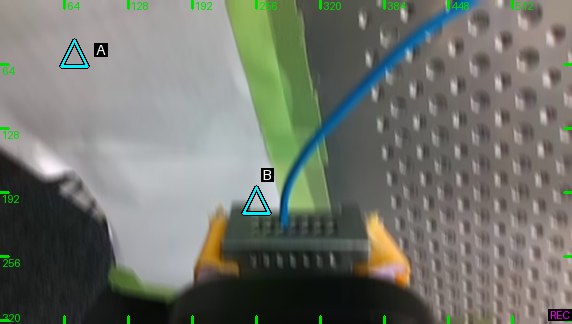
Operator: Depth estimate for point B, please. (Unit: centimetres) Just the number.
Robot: 31.9
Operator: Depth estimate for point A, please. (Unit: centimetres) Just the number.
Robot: 30.7
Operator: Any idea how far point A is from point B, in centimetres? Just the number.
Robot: 17.7
